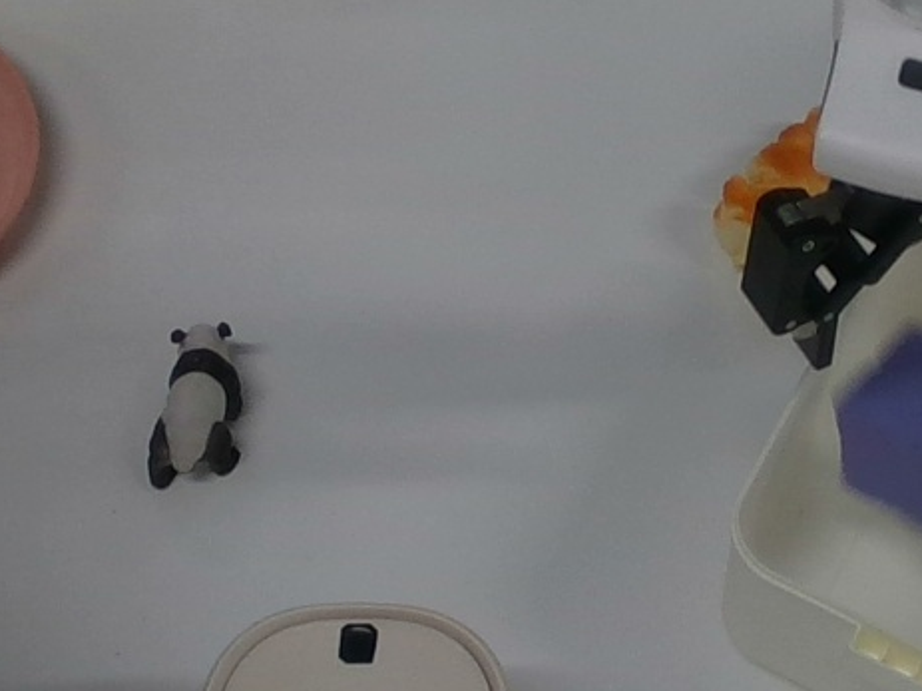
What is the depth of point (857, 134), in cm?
56.3
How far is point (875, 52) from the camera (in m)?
0.57
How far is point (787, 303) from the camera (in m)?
0.69
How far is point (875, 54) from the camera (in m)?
0.57
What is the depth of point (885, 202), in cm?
66.9
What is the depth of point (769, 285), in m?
0.71
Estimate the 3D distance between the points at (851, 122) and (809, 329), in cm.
17.2
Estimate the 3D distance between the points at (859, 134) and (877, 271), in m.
0.14
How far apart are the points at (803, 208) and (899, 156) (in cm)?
10.9
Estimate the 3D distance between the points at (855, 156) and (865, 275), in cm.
13.3
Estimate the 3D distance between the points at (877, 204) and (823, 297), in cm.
5.2
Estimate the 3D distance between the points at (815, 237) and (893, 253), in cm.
4.2
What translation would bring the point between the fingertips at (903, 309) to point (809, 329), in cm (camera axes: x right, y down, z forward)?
-4.6, 1.2, -3.7
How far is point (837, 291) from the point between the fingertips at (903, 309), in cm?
7.1
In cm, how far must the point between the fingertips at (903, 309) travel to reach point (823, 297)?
7.3
